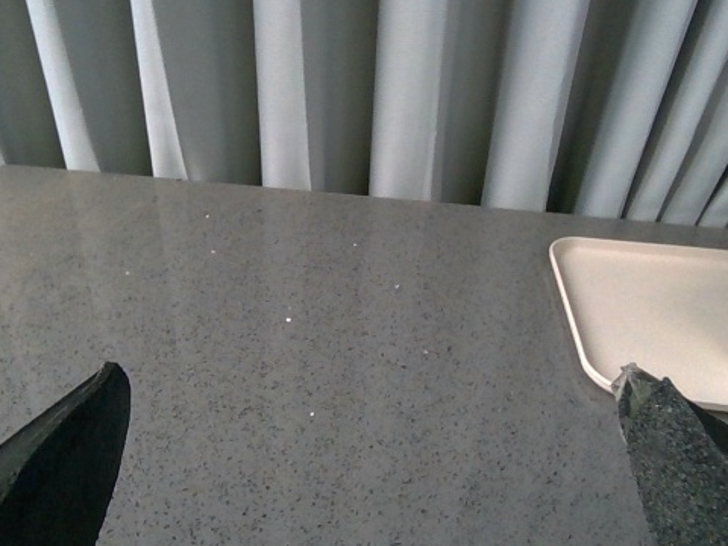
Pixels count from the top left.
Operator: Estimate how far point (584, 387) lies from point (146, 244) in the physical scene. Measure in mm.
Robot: 423
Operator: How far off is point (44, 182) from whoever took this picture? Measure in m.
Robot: 0.711
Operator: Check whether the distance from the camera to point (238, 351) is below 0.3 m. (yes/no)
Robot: No.
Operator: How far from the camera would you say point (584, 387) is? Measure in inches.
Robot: 18.1
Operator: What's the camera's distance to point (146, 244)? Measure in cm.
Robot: 60.0
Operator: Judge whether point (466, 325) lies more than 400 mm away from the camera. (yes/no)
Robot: Yes.
